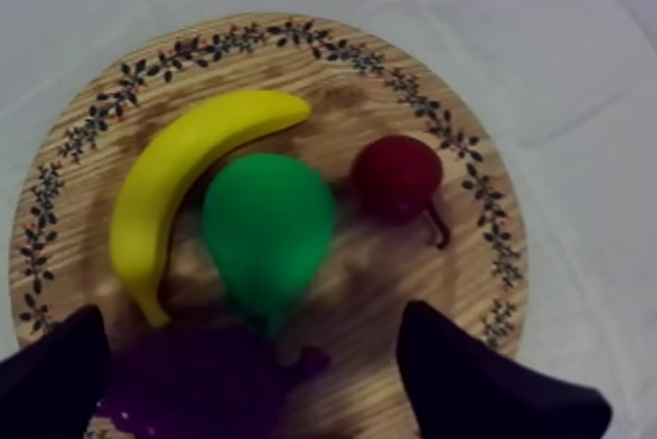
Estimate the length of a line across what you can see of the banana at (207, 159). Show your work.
Actual size ≈ 12.2 cm
Edge pixels: (124, 283), (254, 91)
Apparent size = √((254 - 124)² + (283 - 91)²) = 232 px
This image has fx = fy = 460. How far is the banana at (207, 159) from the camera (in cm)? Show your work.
Depth = focal length · actual size / apparent size = 460 · 12.2 / 232 = 24.2 cm
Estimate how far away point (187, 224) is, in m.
0.251
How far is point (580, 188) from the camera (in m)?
0.265
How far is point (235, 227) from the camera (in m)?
0.208
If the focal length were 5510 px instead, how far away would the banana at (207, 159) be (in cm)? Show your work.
Depth = focal length · actual size / apparent size = 5510 · 12.2 / 232 = 289.8 cm
